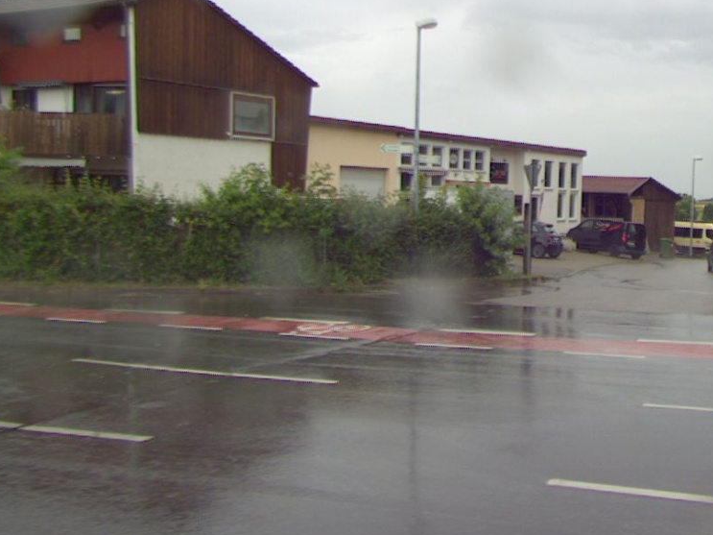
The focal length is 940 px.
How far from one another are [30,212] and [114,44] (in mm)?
12367

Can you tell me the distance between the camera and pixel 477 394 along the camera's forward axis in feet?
80.5

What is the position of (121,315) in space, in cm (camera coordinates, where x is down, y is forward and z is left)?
(94, 2086, 473)

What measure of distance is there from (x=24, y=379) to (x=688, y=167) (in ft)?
145

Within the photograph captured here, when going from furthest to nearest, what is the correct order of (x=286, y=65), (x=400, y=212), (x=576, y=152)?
(x=576, y=152) → (x=286, y=65) → (x=400, y=212)

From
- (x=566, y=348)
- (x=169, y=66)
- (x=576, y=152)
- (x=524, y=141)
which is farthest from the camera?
(x=576, y=152)

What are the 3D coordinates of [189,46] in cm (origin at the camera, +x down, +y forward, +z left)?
(-672, 3126, 511)

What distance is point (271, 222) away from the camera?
21.4 metres

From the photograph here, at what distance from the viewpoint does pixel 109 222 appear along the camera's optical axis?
20802 mm

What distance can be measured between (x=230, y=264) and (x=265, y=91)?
1394 centimetres

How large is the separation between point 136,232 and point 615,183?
1608 inches

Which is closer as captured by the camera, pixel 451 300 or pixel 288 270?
pixel 288 270

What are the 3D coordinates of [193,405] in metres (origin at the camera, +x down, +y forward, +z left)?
(2.82, 21.20, 3.35)

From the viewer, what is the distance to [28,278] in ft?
67.5

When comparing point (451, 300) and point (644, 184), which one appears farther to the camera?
point (644, 184)

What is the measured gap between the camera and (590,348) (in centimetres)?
1130

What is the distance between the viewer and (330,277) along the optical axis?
21.8 meters

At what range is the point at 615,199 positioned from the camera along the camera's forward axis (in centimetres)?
6403

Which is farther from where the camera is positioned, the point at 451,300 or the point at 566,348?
the point at 451,300

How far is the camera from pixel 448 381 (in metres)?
23.8

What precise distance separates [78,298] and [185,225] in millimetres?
2522

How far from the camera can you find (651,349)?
37.5ft

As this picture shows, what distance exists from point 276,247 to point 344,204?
198cm
